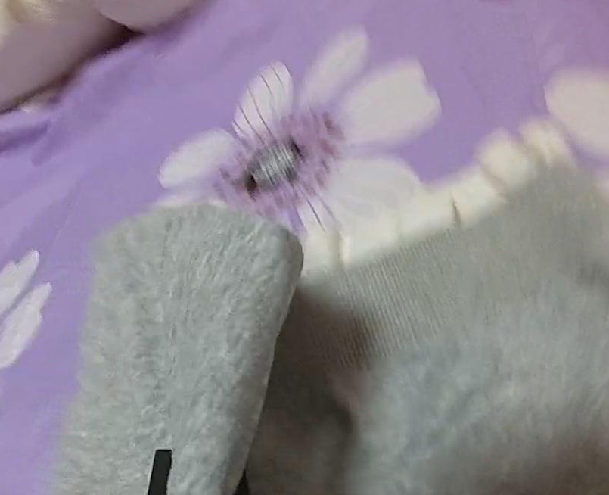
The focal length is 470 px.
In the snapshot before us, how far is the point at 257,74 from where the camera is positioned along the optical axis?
1.259 feet

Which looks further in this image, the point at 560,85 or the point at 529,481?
the point at 560,85

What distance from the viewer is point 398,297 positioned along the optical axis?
168mm

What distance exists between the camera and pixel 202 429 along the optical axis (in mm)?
99

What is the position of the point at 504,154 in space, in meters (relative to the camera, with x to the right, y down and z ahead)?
(0.084, -0.041, 0.178)

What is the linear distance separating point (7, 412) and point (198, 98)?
1.009 feet

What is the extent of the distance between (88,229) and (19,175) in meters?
0.218

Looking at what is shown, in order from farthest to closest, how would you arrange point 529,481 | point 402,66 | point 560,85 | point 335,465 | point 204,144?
1. point 204,144
2. point 402,66
3. point 560,85
4. point 335,465
5. point 529,481

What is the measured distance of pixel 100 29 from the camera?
1.439 ft

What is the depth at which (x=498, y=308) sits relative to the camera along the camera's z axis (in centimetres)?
15.1

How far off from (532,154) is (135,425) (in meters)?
0.179

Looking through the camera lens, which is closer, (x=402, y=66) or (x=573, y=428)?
(x=573, y=428)

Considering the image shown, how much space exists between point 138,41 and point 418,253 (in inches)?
15.94

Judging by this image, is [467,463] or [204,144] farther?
[204,144]

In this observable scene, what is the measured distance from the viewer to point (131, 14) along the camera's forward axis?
0.404 meters

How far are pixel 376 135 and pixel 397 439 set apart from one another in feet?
0.632

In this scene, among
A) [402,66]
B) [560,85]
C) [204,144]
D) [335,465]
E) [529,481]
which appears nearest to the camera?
[529,481]

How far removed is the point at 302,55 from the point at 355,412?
304 millimetres

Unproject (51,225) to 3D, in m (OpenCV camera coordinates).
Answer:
(-0.240, -0.029, 0.401)

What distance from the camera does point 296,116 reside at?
1.083 ft

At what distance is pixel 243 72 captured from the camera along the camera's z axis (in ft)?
1.287

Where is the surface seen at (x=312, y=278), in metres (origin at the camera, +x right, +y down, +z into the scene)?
(0.003, 0.012, 0.185)

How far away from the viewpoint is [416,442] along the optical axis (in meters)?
0.137
